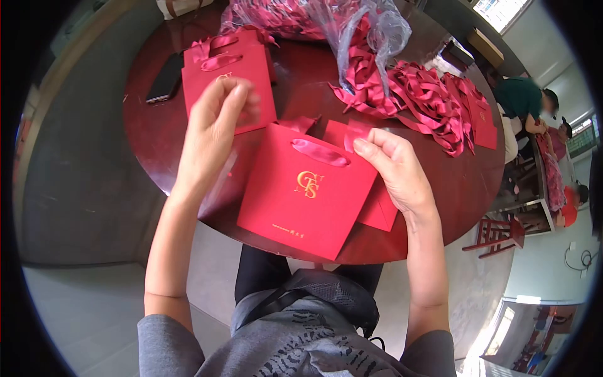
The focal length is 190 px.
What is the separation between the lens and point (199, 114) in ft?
0.483

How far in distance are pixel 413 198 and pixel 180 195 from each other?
234 millimetres

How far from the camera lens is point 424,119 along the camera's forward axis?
0.334 metres

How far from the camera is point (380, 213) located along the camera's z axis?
26.7 centimetres

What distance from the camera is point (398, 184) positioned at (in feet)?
0.609

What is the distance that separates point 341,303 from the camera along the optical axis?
364 millimetres

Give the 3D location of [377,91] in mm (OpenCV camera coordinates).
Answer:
(119, -175, 293)

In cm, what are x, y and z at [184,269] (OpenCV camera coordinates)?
(-17.7, 11.1, 21.5)

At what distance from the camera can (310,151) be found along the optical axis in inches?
8.21

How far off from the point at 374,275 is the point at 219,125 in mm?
602

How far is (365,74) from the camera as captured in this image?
31.7cm

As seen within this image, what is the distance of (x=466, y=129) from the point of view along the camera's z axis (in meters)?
0.346

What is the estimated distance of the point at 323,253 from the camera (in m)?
0.248

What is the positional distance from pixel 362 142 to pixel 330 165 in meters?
0.044

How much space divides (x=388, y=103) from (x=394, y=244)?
0.801ft

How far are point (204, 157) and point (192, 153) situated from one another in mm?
14

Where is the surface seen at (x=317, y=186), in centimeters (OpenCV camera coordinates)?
(0.9, -0.5, 22.5)

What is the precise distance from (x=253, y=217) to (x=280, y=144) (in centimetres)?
9.8
